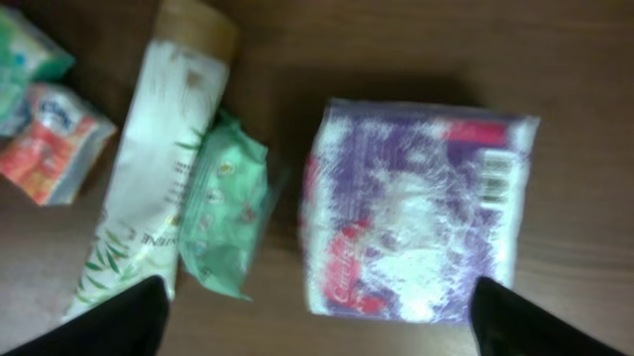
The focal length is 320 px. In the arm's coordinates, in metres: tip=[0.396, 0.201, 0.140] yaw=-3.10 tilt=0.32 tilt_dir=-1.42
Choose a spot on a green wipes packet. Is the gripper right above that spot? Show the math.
Green wipes packet: at (230, 202)
Where the gripper would land: (320, 221)
Error right in the image ≈ -0.056 m
Error up in the image ≈ 0.007 m
Image right, in the arm's axes = (cos(yaw), sin(yaw)) = (cos(-3.10), sin(-3.10)) = (-0.999, -0.042)
Image up, in the arm's axes = (-sin(yaw), cos(yaw)) = (0.042, -0.999)
Move = error right × image right + error up × image up = -0.056 × (-0.999, -0.042) + 0.007 × (0.042, -0.999) = (0.056, -0.005) m
Target = tip + move = (0.396, 0.201) + (0.056, -0.005) = (0.452, 0.196) m
Distance to move = √(0.056² + (-0.005)²) = 0.056 m
Lined up (within 0.02 m)? 0.056 ≥ 0.02, so no
